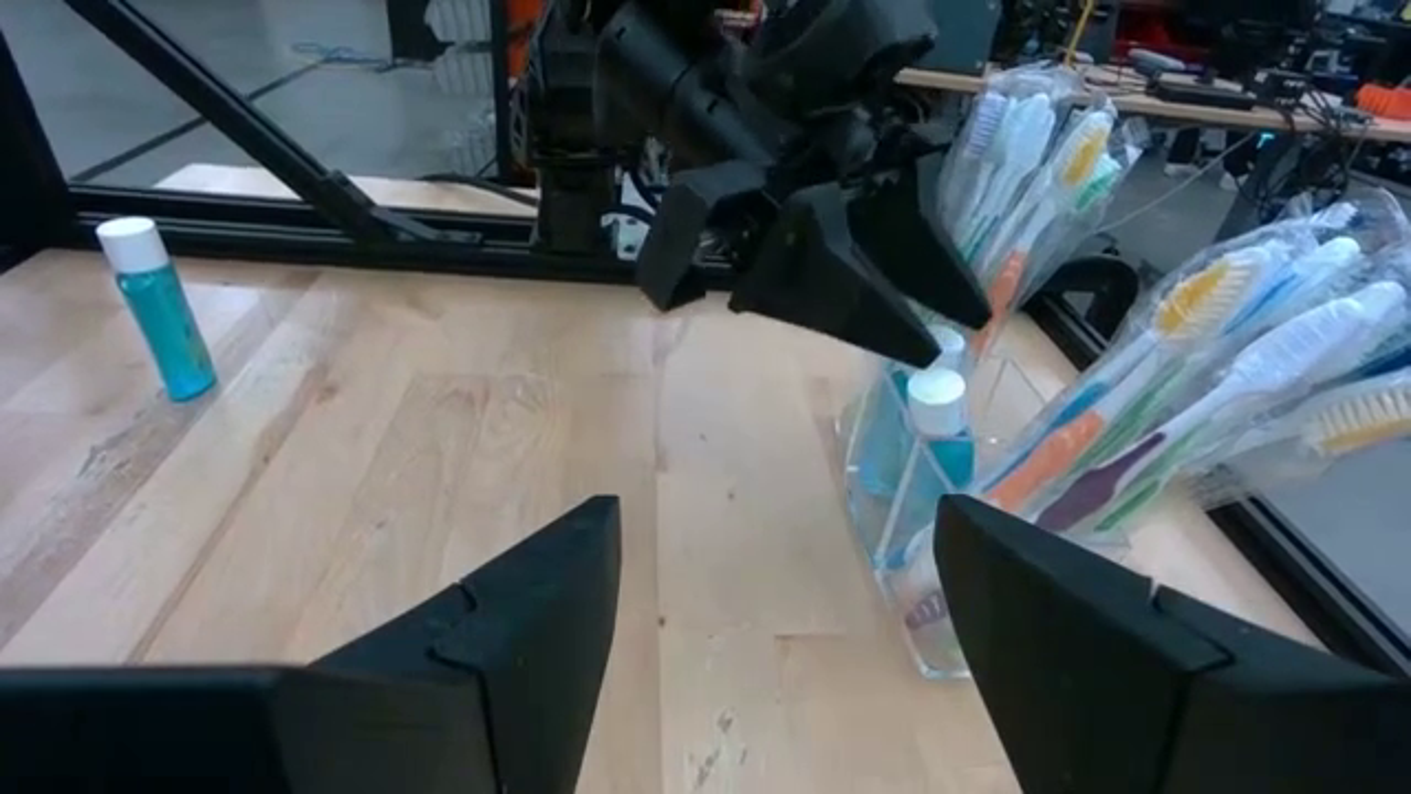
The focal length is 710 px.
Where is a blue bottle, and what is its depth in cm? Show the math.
Position in the image: (148, 285)
Opposite edges: (119, 219), (199, 393)
Apparent span = sqrt((199 - 119)^2 + (393 - 219)^2) = 192 px
True span: about 9.2 cm
Distance from the camera = focal length * true span / apparent span = 710 * 9.2 / 192 = 34.0 cm
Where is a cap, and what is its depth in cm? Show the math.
Position in the image: (128, 239)
Opposite edges: (122, 220), (143, 273)
Apparent span = sqrt((143 - 122)^2 + (273 - 220)^2) = 57 px
True span: about 2.6 cm
Distance from the camera = focal length * true span / apparent span = 710 * 2.6 / 57 = 32.4 cm
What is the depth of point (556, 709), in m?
0.075
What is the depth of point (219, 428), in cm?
35.7
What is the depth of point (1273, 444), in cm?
20.1
